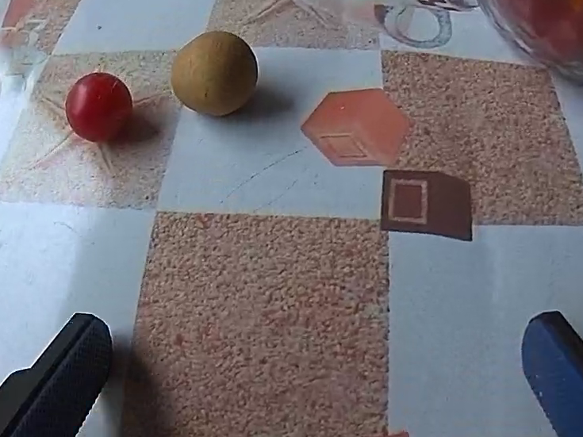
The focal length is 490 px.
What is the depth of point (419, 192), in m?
0.13
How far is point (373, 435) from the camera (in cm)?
10.0
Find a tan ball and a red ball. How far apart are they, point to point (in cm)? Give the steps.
Tan ball: at (214, 70), depth ~ 13.2 cm
Red ball: at (99, 102), depth ~ 13.3 cm
Offset in the image plane ~ 3.6 cm
Depth offset = 13.3 - 13.2 = 0.1 cm
Straight-line distance = sqrt(offset in the image plane**2 + depth offset**2) = sqrt(3.6**2 + 0.1**2) = 3.6 cm
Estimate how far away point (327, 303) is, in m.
0.12
